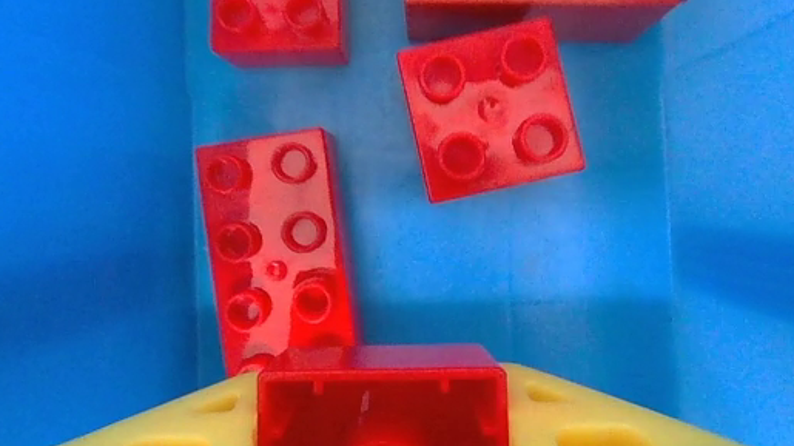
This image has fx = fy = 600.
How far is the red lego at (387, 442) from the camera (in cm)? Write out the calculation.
Actual size ~ 2.9 cm
Opposite edges: (258, 442), (508, 442)
Size in pixels = 508 - 258 = 250 px
Depth = focal length * actual size / size in pixels = 600 * 2.9 / 250 = 7.0 cm
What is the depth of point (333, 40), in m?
0.144
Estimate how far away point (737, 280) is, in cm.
12.3
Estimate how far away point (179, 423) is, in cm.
7.3
